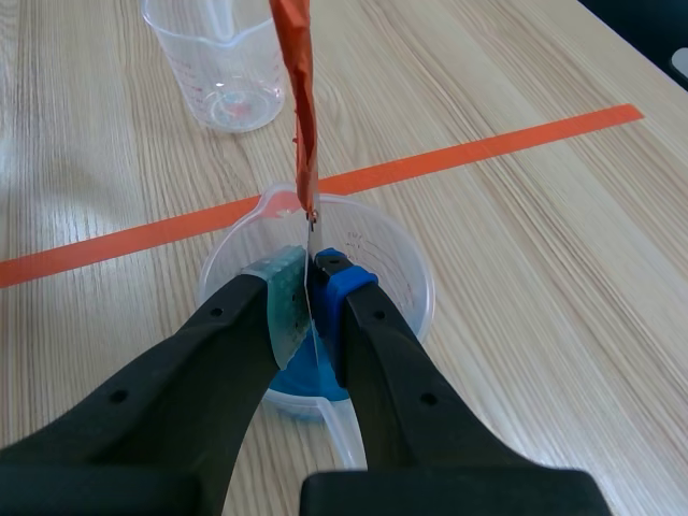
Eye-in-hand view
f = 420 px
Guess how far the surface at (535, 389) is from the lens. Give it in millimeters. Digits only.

235

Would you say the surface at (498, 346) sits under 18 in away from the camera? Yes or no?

Yes.

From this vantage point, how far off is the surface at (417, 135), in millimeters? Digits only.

334

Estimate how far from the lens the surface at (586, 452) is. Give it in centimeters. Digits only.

21.9

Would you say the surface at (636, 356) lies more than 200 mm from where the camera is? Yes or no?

Yes.

